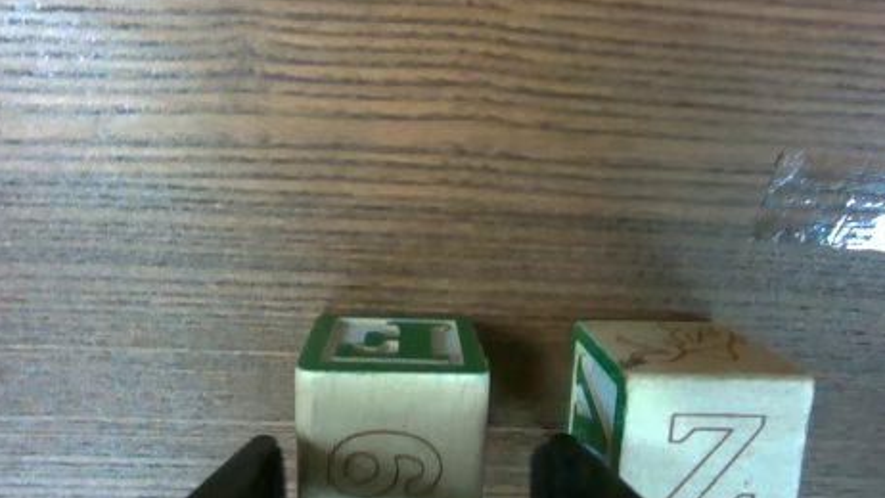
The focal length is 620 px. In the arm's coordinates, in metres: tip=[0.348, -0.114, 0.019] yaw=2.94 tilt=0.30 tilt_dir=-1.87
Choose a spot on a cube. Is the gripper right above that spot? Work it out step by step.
Cube: pixel (393, 372)
Spot straight below the gripper: (413, 465)
Gap right in the picture ~ -0.003 m
Gap up in the picture ~ 0.015 m
Picture right, in the arm's axes = (cos(yaw), sin(yaw)) = (cos(2.94), sin(2.94)) = (-0.980, 0.200)
Picture up, in the arm's axes = (-sin(yaw), cos(yaw)) = (-0.200, -0.980)
Move = gap right * picture right + gap up * picture up = -0.003 * (-0.980, 0.200) + 0.015 * (-0.200, -0.980) = (0.000, -0.015) m
Goal = tip + move = (0.348, -0.114) + (0.000, -0.015) = (0.348, -0.129) m
Length of the move = sqrt(0.000**2 + (-0.015)**2) = 0.015 m
Lined up (within 0.02 m)? 0.015 < 0.02, so yes
